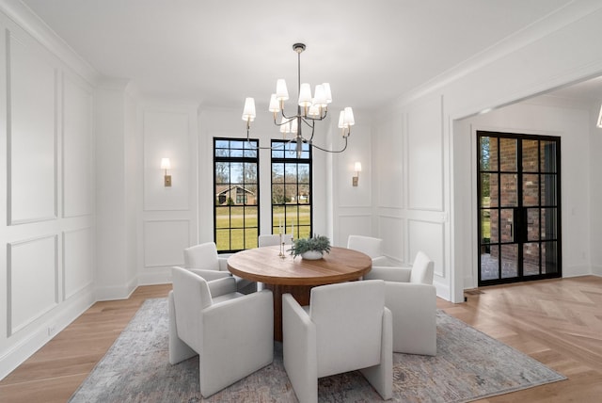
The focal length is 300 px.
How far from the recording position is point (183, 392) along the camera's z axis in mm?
2016

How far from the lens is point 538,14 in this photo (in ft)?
7.99

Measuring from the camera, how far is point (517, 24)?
8.43ft

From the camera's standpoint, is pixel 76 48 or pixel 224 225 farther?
pixel 224 225

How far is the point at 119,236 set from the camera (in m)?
3.89

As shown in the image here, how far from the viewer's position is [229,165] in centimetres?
516

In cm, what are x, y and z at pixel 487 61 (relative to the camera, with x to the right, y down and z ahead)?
(199, -149, 318)

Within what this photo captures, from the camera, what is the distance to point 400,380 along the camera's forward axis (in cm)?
213

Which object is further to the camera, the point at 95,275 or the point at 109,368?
the point at 95,275

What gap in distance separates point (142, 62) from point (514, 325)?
487 centimetres

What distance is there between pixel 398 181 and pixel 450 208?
3.86 feet

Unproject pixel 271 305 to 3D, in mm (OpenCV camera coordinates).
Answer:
(-221, 776, 2227)

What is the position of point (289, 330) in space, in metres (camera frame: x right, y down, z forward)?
(-0.08, 0.89, 2.05)

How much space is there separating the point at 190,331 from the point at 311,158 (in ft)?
13.0

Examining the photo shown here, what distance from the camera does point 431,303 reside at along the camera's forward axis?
2.41m

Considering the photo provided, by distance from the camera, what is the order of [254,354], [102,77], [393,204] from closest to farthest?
1. [254,354]
2. [102,77]
3. [393,204]

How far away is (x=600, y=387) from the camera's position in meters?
2.07

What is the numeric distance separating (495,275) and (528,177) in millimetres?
1600

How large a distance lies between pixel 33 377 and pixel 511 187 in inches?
229

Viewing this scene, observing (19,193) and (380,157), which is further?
(380,157)

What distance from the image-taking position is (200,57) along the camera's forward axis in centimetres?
321

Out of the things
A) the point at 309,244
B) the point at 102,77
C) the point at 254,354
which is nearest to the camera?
the point at 254,354

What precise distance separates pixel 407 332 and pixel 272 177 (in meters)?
3.51
